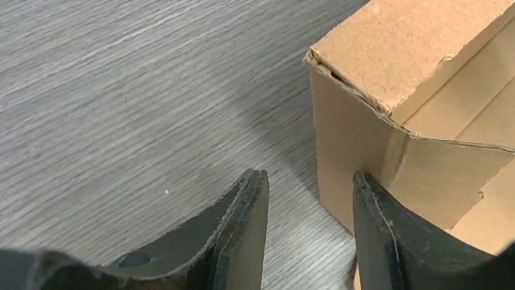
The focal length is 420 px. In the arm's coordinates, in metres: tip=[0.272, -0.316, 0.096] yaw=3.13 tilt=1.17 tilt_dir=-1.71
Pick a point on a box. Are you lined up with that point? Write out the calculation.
Box: pixel (506, 133)
Spot straight below the gripper: (269, 206)
Error right in the picture: about 0.150 m
Error up in the picture: about 0.049 m
Picture right, in the arm's axes = (cos(yaw), sin(yaw)) = (cos(3.13), sin(3.13)) = (-1.000, 0.012)
Picture up, in the arm's axes = (-sin(yaw), cos(yaw)) = (-0.012, -1.000)
Move = error right * picture right + error up * picture up = 0.150 * (-1.000, 0.012) + 0.049 * (-0.012, -1.000) = (-0.151, -0.047) m
Goal = tip + move = (0.272, -0.316) + (-0.151, -0.047) = (0.121, -0.363) m
Distance to move = sqrt((-0.151)^2 + (-0.047)^2) = 0.158 m
Lined up (within 0.02 m)? 0.158 >= 0.02, so no
